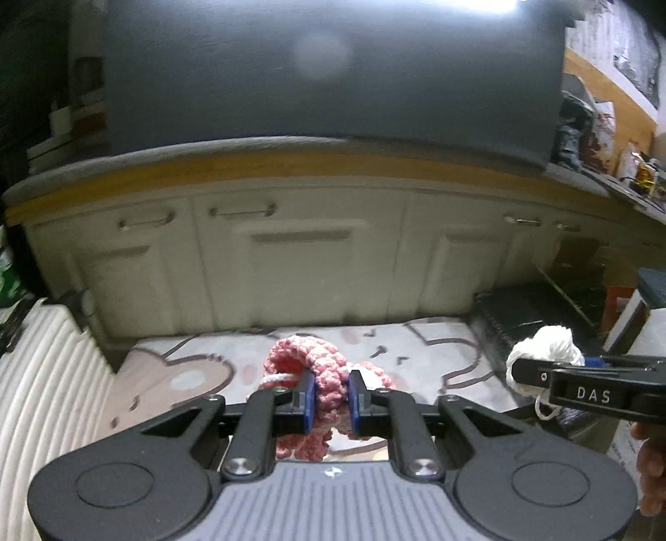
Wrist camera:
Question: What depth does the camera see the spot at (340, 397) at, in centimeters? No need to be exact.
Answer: Depth: 12 cm.

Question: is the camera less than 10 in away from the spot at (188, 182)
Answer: no

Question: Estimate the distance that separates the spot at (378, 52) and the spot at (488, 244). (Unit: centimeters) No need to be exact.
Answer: Just about 41 cm.

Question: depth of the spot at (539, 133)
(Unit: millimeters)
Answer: Estimated at 353 mm.

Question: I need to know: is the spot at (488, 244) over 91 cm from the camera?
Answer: no

